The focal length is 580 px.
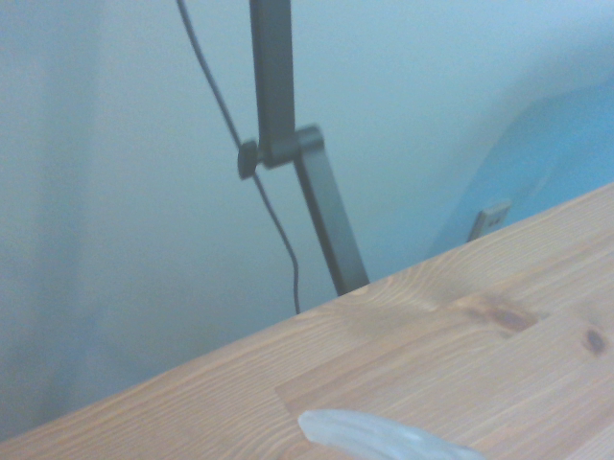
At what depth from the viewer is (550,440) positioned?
1.165 feet

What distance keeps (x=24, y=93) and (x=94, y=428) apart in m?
0.302

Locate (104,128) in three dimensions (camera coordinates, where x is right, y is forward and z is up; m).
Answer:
(-0.187, 0.546, 0.101)

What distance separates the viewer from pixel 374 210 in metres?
0.877

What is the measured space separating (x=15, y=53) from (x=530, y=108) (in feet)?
2.399

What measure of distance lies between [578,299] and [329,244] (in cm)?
19.2

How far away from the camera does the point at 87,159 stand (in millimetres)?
559

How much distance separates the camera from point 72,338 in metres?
0.710

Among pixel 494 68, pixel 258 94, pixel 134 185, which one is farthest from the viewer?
pixel 494 68

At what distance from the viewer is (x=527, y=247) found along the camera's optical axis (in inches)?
18.59

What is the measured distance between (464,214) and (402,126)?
31.2 centimetres

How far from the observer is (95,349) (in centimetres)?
74.3

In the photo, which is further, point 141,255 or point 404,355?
point 141,255

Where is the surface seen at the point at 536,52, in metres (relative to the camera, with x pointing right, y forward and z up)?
(0.326, 0.822, 0.260)

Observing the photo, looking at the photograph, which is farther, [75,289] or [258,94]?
[75,289]

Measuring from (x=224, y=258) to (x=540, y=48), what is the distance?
527mm

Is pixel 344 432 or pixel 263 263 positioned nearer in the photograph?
pixel 344 432

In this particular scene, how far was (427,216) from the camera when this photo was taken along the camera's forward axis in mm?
969

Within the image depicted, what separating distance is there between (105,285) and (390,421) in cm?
43.9

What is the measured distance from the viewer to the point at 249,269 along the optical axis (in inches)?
31.37

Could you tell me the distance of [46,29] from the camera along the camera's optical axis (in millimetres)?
463

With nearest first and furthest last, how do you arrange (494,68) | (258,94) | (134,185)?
(258,94) → (134,185) → (494,68)

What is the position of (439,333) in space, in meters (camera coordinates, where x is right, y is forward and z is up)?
(0.094, 0.401, -0.067)
